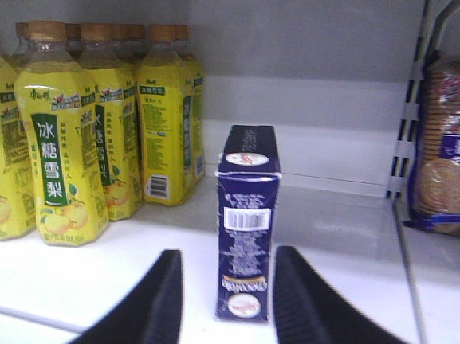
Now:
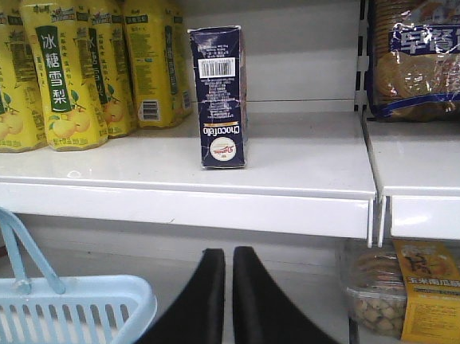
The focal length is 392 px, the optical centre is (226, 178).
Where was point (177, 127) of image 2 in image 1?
[186, 203]
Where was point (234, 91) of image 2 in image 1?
[265, 244]
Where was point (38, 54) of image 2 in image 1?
[33, 142]
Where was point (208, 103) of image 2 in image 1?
[231, 257]
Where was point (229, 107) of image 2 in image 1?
[256, 263]
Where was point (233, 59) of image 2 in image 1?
[267, 210]
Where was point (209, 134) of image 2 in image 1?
[229, 288]
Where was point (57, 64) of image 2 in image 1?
[54, 155]
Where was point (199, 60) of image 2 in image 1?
[226, 209]
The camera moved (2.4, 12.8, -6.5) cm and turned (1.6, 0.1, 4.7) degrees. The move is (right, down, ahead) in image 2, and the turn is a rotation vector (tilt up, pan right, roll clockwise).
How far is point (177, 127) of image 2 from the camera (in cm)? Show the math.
Match in image 1: (186, 203)
Lens distortion: small
Corrected for the turn = (186, 203) rotated by (-1.6, -0.1, -4.7) degrees = (188, 217)
Disparity in y = 217 - 127 = 90 px
Pixels from centre = 217 - 178 = 39 px
Depth = (focal length × move down - pixels from centre × move ahead) / disparity = (392 × 12.8 - 39 × (-6.5)) / 90 = (5017.6 - (-253.5)) / 90 = 5271.1 / 90 = 58.6 cm
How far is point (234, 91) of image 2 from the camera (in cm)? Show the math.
Match in image 1: (265, 244)
Lens distortion: small
Corrected for the turn = (265, 244) rotated by (-1.6, -0.1, -4.7) degrees = (270, 252)
Disparity in y = 252 - 91 = 161 px
Pixels from centre = 252 - 178 = 74 px
Depth = (focal length × move down - pixels from centre × move ahead) / disparity = (392 × 12.8 - 74 × (-6.5)) / 161 = (5017.6 - (-481)) / 161 = 5498.6 / 161 = 34.2 cm
